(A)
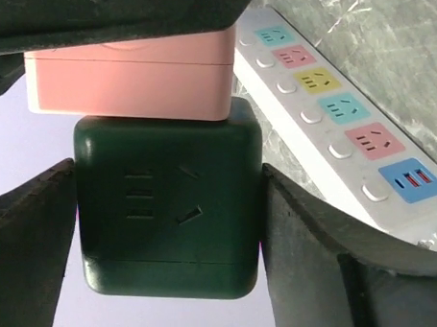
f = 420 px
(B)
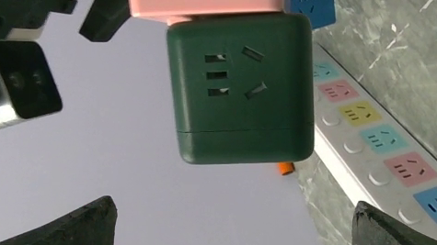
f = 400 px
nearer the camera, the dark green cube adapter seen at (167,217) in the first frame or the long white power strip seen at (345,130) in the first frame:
dark green cube adapter
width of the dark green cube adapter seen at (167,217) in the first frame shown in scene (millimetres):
55
